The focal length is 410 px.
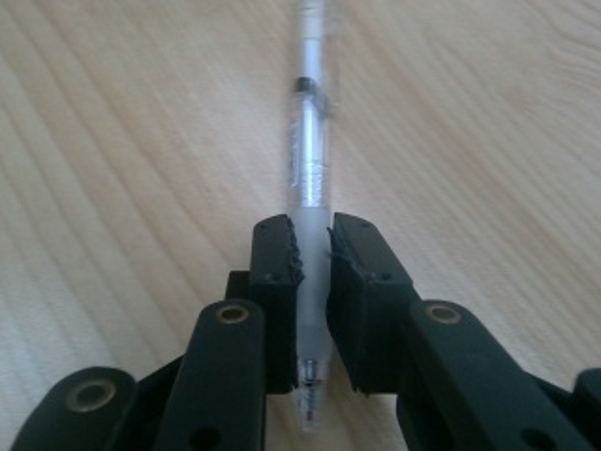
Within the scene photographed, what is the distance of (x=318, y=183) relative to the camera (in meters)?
0.112

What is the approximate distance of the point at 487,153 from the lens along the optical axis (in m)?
0.126

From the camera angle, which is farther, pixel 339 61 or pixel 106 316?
pixel 339 61

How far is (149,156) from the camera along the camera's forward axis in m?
0.126

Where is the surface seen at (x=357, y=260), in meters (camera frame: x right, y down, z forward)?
(0.011, 0.007, 0.079)

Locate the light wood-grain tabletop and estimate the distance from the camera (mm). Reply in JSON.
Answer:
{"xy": [47, 188], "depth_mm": 122}

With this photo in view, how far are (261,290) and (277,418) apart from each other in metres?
0.032

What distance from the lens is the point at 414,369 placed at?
0.067 m

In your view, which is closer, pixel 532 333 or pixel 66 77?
pixel 532 333

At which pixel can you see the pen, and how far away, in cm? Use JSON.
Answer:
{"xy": [310, 170], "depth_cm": 11.5}

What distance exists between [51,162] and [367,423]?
120 millimetres

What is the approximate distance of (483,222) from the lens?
119 millimetres

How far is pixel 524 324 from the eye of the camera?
0.358 feet

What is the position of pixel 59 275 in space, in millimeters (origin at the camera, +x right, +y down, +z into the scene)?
(-69, 14, 113)

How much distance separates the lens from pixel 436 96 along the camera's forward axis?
0.437 feet

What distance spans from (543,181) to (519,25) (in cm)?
6.0

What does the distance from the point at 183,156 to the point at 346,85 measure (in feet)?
0.190

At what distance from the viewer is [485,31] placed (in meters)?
0.143
